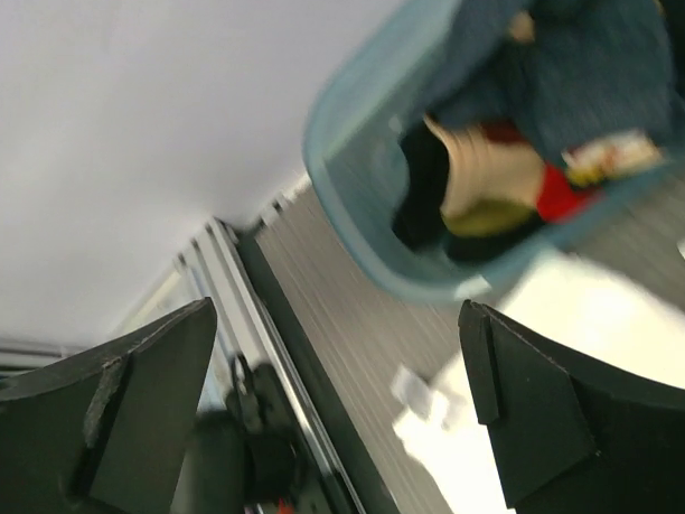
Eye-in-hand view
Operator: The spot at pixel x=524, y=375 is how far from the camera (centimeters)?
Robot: 10.3 cm
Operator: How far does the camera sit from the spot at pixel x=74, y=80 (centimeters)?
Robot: 39.3 cm
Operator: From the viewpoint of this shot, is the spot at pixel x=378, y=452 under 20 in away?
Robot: Yes
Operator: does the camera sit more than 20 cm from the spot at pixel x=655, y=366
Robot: Yes
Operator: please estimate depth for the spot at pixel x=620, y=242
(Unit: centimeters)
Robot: 30.1 cm
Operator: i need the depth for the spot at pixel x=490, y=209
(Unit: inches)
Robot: 13.4 in
